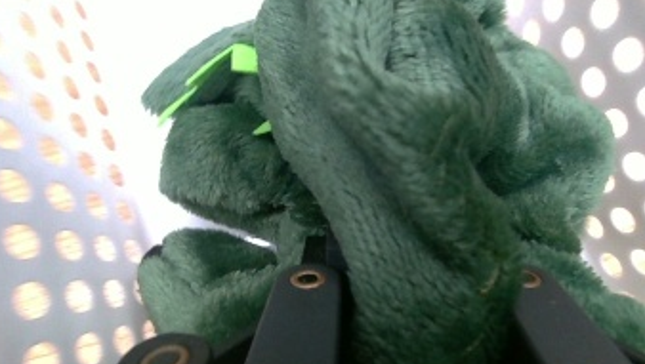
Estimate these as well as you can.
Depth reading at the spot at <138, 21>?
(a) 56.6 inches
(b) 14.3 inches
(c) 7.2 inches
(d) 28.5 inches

(c)

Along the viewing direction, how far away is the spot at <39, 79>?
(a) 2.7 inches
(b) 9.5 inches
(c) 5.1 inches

(c)

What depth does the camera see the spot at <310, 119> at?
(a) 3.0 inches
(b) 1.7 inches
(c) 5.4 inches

(a)

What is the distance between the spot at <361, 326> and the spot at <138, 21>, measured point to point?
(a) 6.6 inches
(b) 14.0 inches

(a)

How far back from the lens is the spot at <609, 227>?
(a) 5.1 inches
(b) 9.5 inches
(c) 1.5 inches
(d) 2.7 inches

(a)

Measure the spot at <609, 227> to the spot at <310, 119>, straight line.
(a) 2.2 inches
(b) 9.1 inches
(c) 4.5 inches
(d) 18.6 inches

(c)

